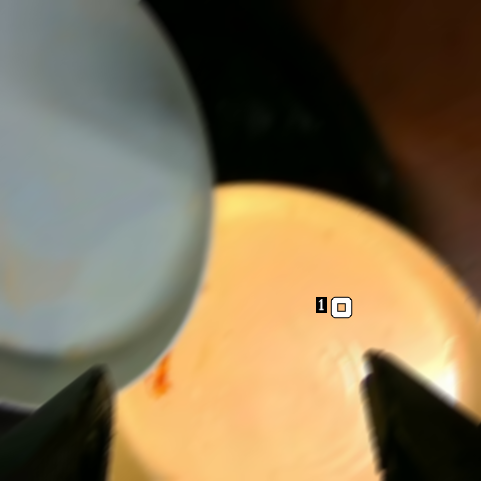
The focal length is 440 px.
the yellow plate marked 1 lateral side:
Right
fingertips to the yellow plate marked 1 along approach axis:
0.091 meters
